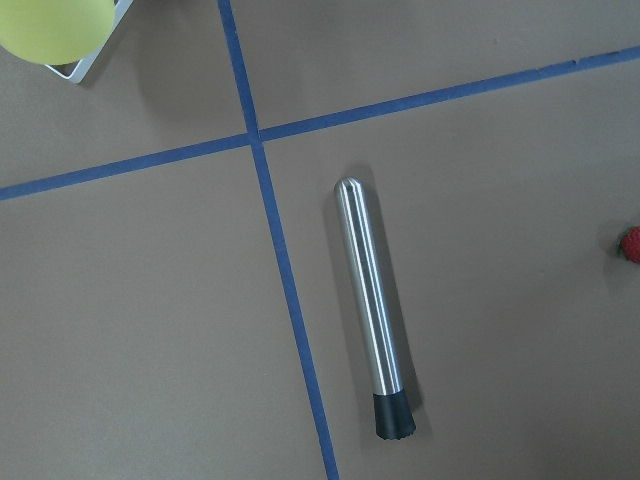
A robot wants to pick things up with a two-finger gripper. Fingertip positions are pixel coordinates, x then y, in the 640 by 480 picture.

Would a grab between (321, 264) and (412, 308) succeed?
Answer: No

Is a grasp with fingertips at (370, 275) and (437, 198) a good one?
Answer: No

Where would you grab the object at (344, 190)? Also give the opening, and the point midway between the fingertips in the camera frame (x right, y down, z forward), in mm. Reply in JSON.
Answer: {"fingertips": [[342, 309], [398, 299]], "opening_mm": 46, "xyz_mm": [41, 50, 378]}

